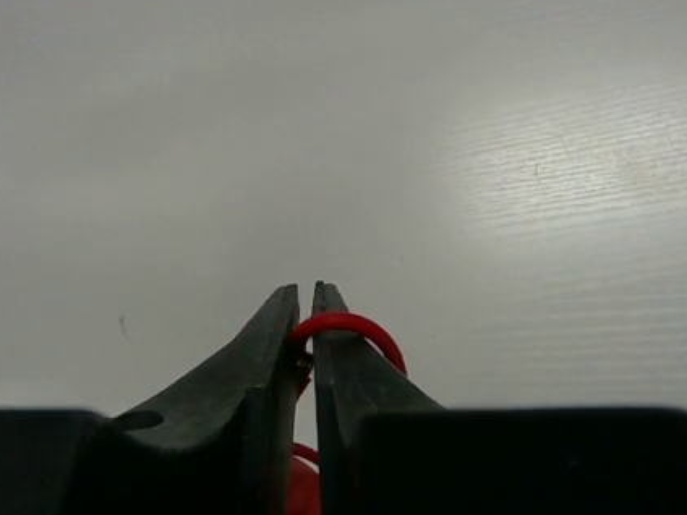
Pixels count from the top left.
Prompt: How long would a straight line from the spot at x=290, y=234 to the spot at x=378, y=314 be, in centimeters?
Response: 6.7 cm

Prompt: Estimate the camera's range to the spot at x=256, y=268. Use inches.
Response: 14.2 in

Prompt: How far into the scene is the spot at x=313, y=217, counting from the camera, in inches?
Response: 14.1 in

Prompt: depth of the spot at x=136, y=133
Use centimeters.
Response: 39.7 cm

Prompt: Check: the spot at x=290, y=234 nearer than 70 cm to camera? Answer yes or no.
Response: yes

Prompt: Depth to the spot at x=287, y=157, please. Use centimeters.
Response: 36.8 cm

